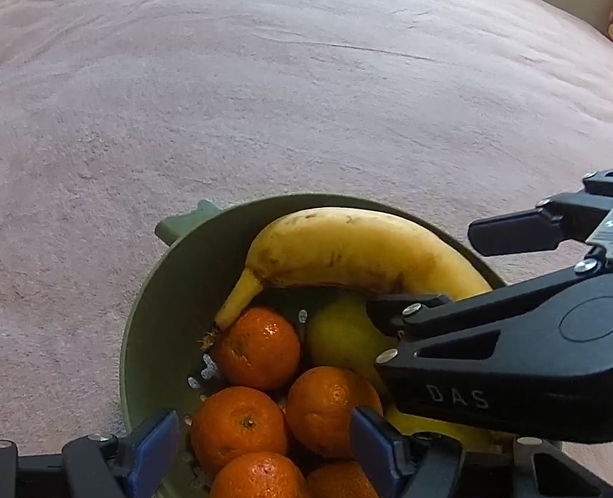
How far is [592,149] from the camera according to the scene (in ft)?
1.761

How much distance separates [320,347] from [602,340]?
5.98 inches

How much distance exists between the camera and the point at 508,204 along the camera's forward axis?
399 millimetres

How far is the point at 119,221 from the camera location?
0.298m

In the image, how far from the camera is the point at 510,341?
105mm

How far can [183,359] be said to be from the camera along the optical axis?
8.10 inches

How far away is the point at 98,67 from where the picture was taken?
1.441 ft

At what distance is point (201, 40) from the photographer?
51.1 centimetres

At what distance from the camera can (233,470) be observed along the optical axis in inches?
6.31

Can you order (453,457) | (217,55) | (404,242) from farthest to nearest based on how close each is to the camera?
1. (217,55)
2. (404,242)
3. (453,457)

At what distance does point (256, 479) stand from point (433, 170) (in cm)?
32.5

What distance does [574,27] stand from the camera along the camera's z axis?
112.2 cm

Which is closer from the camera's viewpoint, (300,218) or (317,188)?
(300,218)

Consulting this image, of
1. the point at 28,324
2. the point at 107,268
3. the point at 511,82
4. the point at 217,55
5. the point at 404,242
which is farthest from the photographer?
the point at 511,82

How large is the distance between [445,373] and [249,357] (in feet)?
0.407

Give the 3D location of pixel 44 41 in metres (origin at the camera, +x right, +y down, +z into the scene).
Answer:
(-0.317, -0.273, 0.476)

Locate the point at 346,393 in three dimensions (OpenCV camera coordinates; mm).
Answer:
(18, 63, 196)

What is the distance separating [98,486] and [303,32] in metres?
0.602

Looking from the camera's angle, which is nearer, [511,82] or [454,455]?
[454,455]

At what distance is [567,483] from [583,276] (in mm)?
61

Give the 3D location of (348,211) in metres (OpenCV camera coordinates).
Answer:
(0.020, -0.018, 0.220)

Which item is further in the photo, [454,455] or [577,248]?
[577,248]
